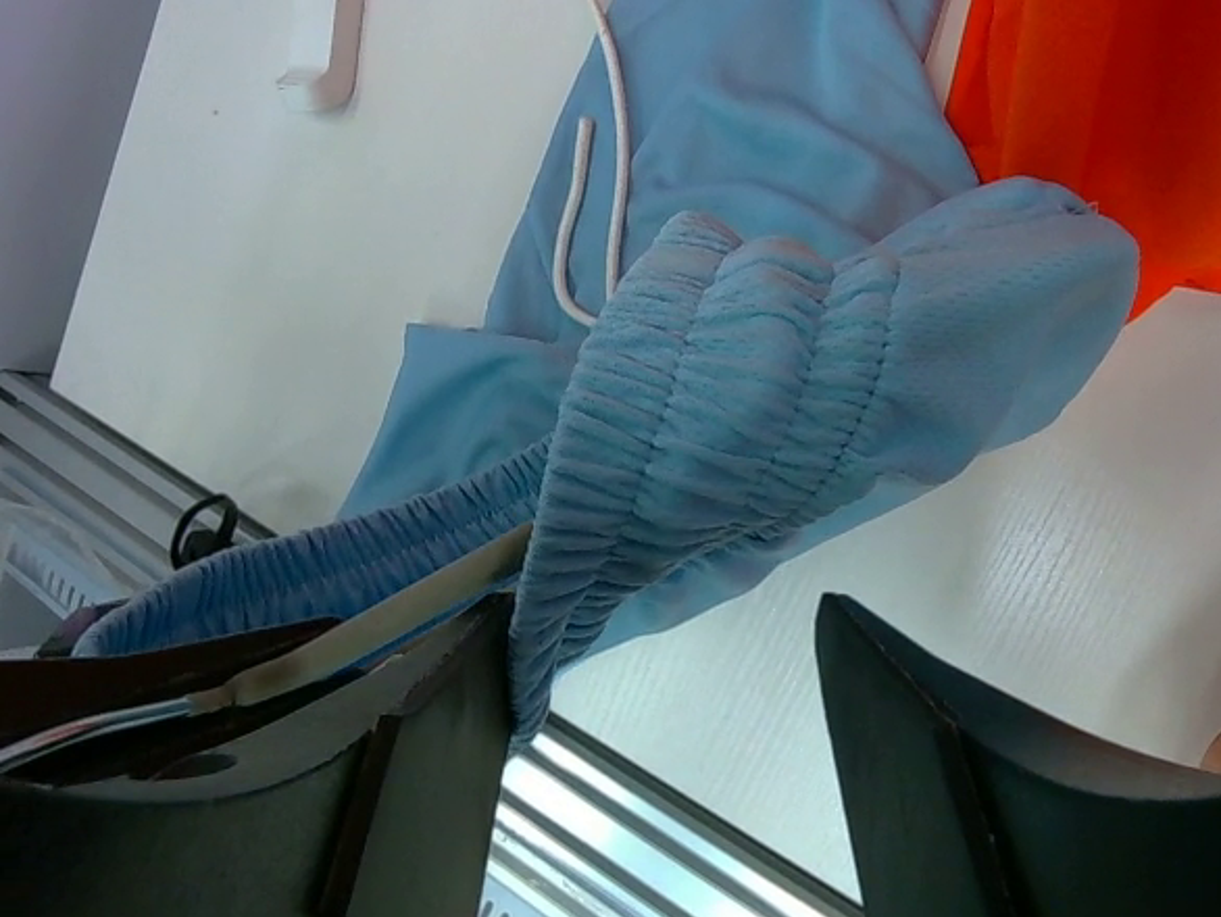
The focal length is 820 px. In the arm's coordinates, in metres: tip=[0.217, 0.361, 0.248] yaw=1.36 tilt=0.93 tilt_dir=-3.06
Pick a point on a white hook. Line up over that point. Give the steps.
White hook: pixel (324, 51)
Where the gripper would land: (860, 552)
Error right in the image: about -0.276 m
Error up in the image: about 0.271 m
Image right, in the arm's axes = (cos(yaw), sin(yaw)) = (cos(1.36), sin(1.36)) = (0.209, 0.978)
Image up, in the arm's axes = (-sin(yaw), cos(yaw)) = (-0.978, 0.209)
Move = error right * image right + error up * image up = -0.276 * (0.209, 0.978) + 0.271 * (-0.978, 0.209) = (-0.323, -0.213) m
Goal = tip + move = (0.217, 0.361) + (-0.323, -0.213) = (-0.106, 0.148) m
Distance to move = sqrt((-0.323)^2 + (-0.213)^2) = 0.387 m
Lined up before moving (within 0.02 m)? 0.387 >= 0.02, so no
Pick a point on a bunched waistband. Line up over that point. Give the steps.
Bunched waistband: pixel (730, 397)
Where the gripper would land: (860, 552)
Error right in the image: about 0.021 m (measured parallel to the ground, though from here the point appears left of the landing spot)
Error up in the image: about 0.036 m
Image right, in the arm's axes = (cos(yaw), sin(yaw)) = (cos(1.36), sin(1.36)) = (0.209, 0.978)
Image up, in the arm's axes = (-sin(yaw), cos(yaw)) = (-0.978, 0.209)
Move = error right * image right + error up * image up = 0.021 * (0.209, 0.978) + 0.036 * (-0.978, 0.209) = (-0.031, 0.028) m
Goal = tip + move = (0.217, 0.361) + (-0.031, 0.028) = (0.186, 0.389) m
Distance to move = sqrt((-0.031)^2 + 0.028^2) = 0.042 m
Lined up before moving (within 0.02 m)? 0.042 >= 0.02, so no
